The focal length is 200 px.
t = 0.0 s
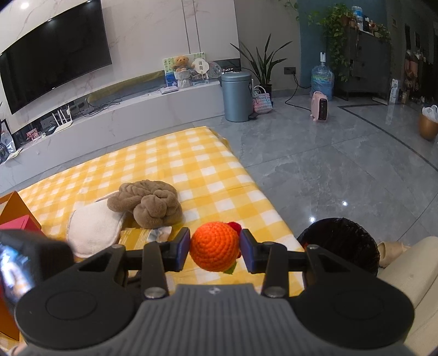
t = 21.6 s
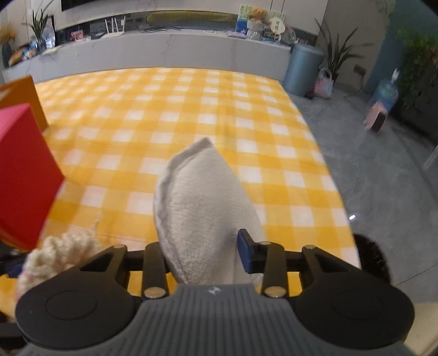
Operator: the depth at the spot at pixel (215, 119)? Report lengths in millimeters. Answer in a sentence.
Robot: The spot at pixel (215, 119) is at a depth of 311 mm.
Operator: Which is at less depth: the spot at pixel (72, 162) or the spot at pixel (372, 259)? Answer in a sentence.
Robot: From the camera's viewpoint, the closer of the spot at pixel (72, 162) and the spot at pixel (372, 259) is the spot at pixel (72, 162).
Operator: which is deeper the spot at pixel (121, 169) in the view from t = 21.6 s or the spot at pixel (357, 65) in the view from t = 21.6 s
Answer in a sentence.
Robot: Between the spot at pixel (121, 169) in the view from t = 21.6 s and the spot at pixel (357, 65) in the view from t = 21.6 s, the greater distance from the camera belongs to the spot at pixel (357, 65) in the view from t = 21.6 s.
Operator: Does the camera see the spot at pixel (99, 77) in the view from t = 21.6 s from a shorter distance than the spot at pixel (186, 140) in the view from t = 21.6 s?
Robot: no
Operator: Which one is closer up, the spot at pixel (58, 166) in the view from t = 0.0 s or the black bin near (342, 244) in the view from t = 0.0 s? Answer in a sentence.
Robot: Depth-wise, of the spot at pixel (58, 166) in the view from t = 0.0 s and the black bin near (342, 244) in the view from t = 0.0 s, the nearer is the black bin near (342, 244) in the view from t = 0.0 s.
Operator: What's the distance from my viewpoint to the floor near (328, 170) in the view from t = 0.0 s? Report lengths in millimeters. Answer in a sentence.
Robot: The depth of the floor near (328, 170) in the view from t = 0.0 s is 1009 mm.
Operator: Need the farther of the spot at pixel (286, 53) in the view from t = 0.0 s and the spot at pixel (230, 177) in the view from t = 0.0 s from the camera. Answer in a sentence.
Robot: Between the spot at pixel (286, 53) in the view from t = 0.0 s and the spot at pixel (230, 177) in the view from t = 0.0 s, the object deeper in the scene is the spot at pixel (286, 53) in the view from t = 0.0 s.
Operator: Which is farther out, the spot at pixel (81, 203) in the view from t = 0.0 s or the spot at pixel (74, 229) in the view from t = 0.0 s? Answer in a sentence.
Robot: Of the spot at pixel (81, 203) in the view from t = 0.0 s and the spot at pixel (74, 229) in the view from t = 0.0 s, the one sitting further away is the spot at pixel (81, 203) in the view from t = 0.0 s.
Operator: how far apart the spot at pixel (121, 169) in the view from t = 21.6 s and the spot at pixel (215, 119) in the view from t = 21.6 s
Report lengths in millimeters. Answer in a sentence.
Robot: The 3D distance between the spot at pixel (121, 169) in the view from t = 21.6 s and the spot at pixel (215, 119) in the view from t = 21.6 s comes to 164 mm.
